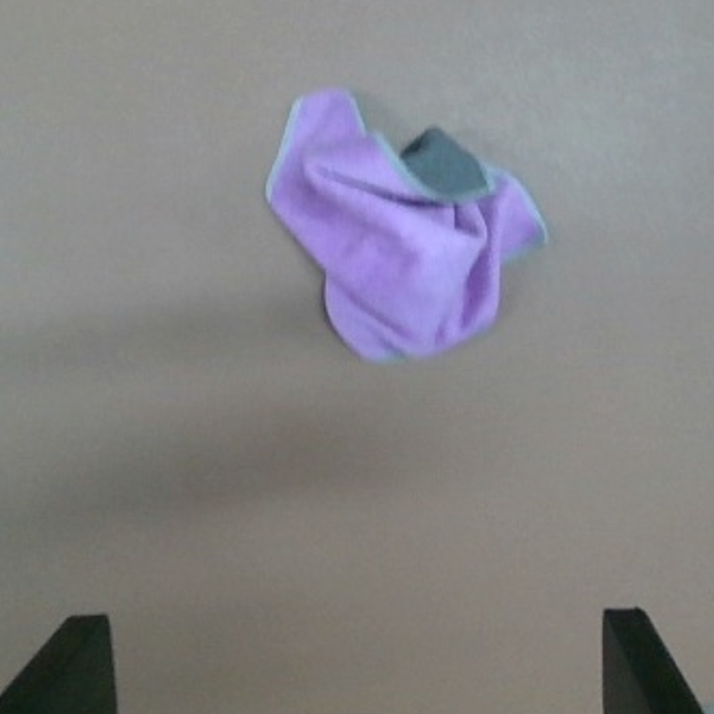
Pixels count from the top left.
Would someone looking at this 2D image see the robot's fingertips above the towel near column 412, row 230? No.
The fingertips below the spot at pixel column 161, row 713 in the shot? No.
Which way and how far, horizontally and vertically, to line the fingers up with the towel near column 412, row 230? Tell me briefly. Move 0.5 inches to the right and 2.9 inches up.
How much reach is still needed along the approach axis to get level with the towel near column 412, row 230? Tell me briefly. Roughly 12.6 inches ahead of the tips.
